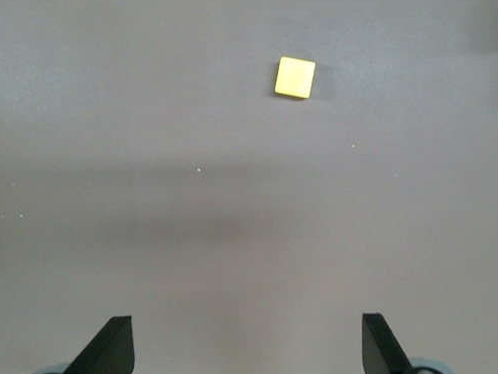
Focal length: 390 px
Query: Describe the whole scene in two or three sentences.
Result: A small yellow block sits on a plain grey surface, towards the top of the view. Two black gripper fingers reach in from the bottom edge, one on the left and one on the right. A few tiny pale specks are scattered on the surface, and soft shadows fall across it.
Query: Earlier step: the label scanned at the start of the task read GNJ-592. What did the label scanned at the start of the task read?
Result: The label read GNJ-592.
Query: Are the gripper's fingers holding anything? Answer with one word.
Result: No
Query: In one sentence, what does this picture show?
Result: It shows a yellow cube on an otherwise mostly bare grey surface, seen from above a gripper whose two dark fingers are open at the bottom of the frame.
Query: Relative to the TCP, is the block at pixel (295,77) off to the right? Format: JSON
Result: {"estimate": true}
